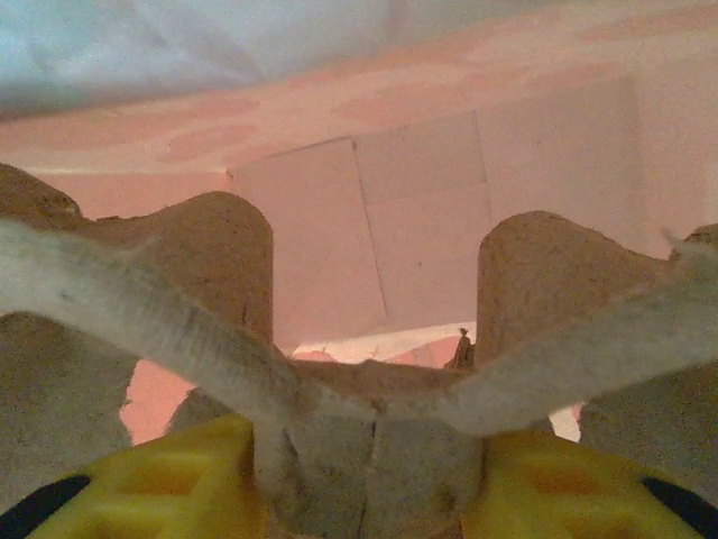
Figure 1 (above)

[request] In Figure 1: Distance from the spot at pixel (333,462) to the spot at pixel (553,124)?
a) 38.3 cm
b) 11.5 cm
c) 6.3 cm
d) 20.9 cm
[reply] d) 20.9 cm
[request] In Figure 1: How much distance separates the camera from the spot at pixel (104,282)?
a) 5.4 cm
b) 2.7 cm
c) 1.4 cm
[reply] a) 5.4 cm
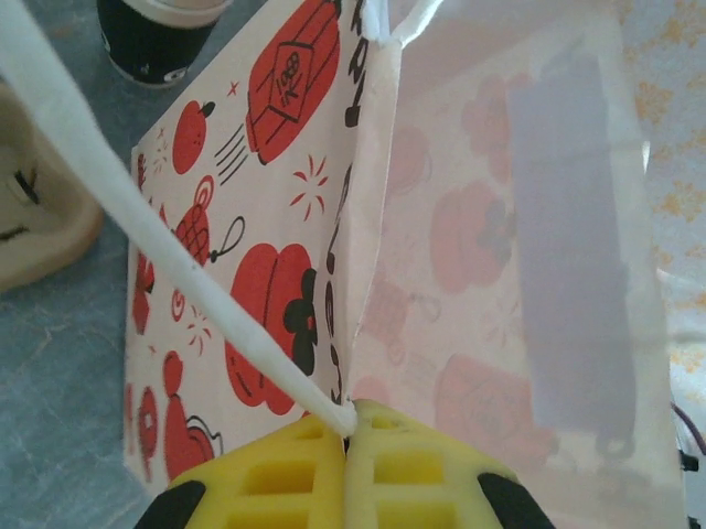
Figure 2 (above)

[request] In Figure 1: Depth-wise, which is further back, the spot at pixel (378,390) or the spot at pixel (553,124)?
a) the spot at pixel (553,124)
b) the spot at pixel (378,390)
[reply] a) the spot at pixel (553,124)
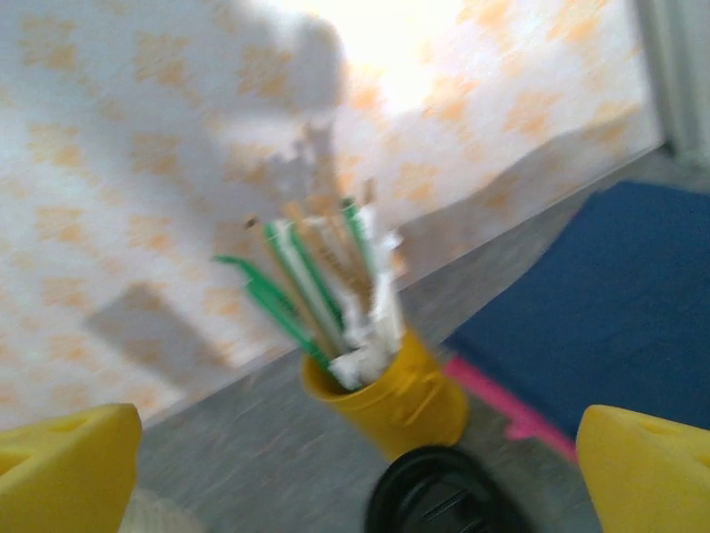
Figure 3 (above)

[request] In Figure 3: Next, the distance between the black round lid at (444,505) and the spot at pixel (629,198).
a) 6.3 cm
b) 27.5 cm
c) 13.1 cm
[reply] b) 27.5 cm
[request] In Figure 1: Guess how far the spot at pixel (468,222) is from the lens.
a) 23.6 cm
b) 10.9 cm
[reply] a) 23.6 cm
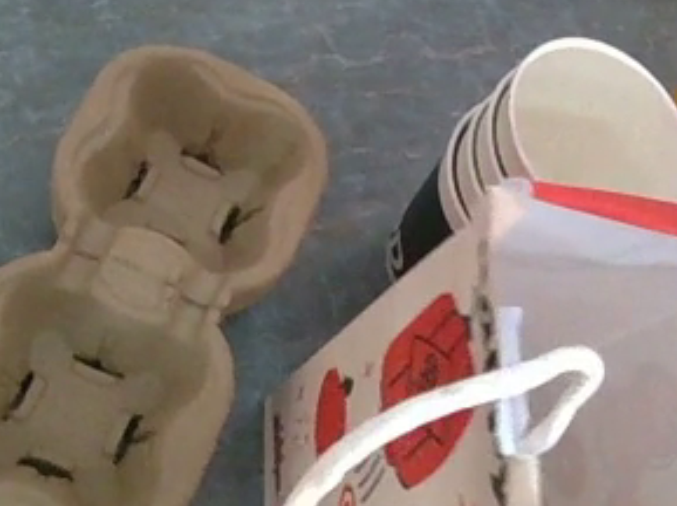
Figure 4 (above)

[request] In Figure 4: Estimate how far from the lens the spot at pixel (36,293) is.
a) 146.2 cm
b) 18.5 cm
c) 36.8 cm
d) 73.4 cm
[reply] c) 36.8 cm
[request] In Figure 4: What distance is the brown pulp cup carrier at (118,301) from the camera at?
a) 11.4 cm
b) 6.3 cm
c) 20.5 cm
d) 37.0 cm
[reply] d) 37.0 cm
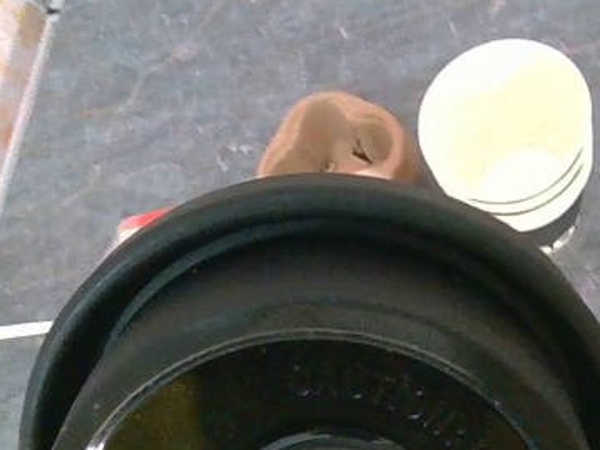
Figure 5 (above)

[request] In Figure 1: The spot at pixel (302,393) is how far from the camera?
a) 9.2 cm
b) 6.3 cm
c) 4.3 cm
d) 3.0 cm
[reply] b) 6.3 cm
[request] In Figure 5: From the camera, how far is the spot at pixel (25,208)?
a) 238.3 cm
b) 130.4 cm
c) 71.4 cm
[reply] c) 71.4 cm
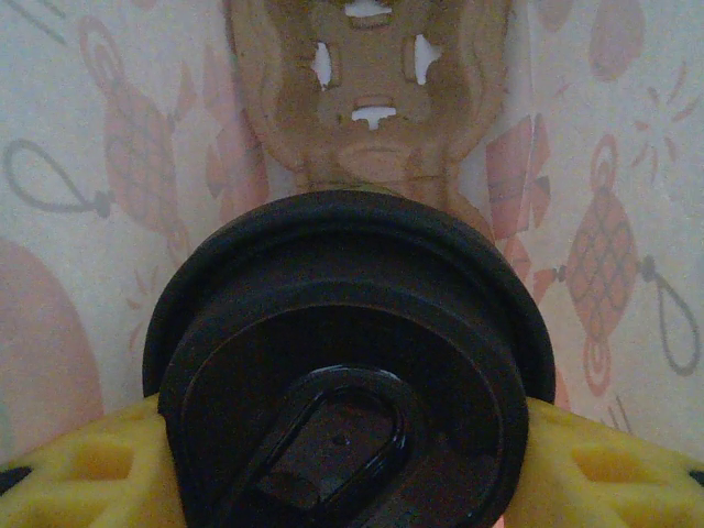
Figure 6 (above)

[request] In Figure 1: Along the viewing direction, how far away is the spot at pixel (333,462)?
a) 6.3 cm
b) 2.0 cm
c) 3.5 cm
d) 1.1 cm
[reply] a) 6.3 cm
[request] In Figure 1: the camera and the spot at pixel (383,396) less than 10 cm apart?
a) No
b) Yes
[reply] b) Yes
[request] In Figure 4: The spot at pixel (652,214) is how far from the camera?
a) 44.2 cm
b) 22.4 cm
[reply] b) 22.4 cm
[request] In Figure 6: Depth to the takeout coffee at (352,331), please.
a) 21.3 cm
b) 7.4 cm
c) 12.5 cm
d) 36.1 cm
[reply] b) 7.4 cm
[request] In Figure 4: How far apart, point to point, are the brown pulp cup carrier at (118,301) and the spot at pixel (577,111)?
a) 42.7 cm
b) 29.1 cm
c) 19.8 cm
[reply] c) 19.8 cm
